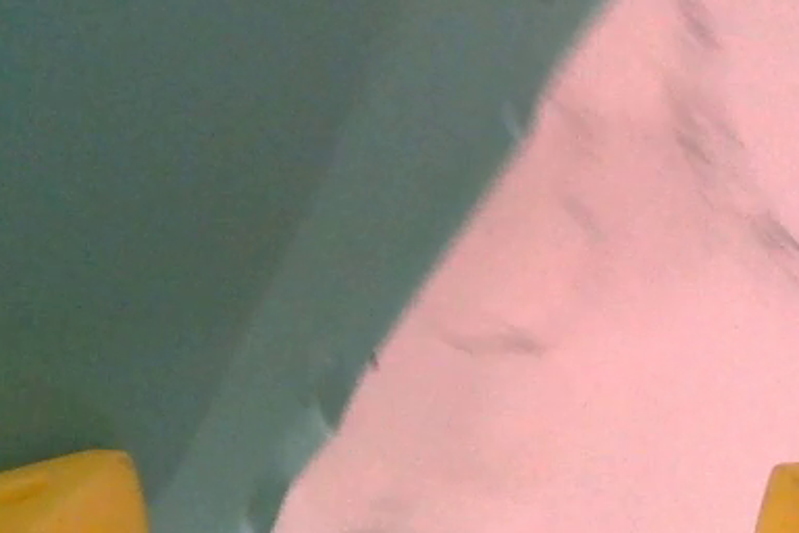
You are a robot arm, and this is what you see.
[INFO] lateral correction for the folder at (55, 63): 4 cm to the left
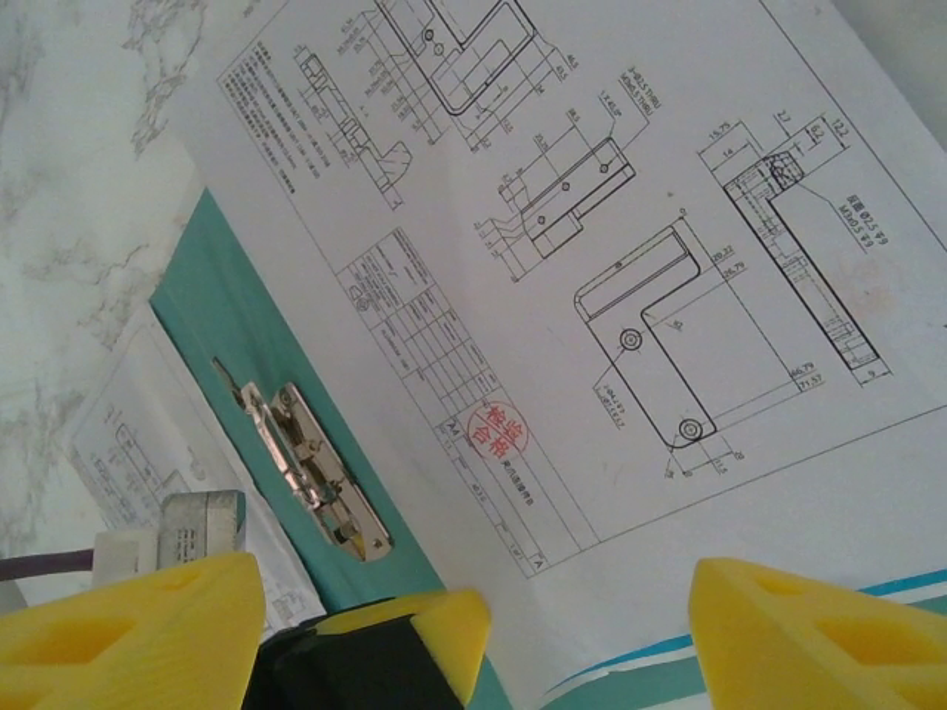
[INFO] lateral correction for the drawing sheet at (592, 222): 4 cm to the right
